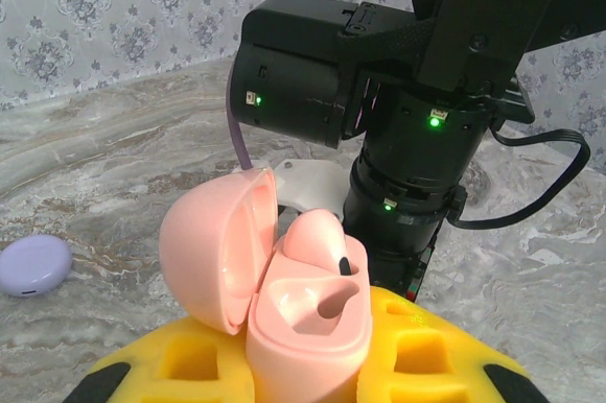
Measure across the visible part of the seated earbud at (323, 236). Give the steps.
Real size ~ 1.2 cm
Edges: (314, 265), (331, 213)
Apparent size = sqrt((331 - 314)**2 + (265 - 213)**2) = 55 px
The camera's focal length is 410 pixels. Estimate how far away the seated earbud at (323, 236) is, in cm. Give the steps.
Distance = focal length * real size / apparent size = 410 * 1.2 / 55 = 8.9 cm
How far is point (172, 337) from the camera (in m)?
0.068
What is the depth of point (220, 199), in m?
0.070
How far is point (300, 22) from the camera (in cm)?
18.8
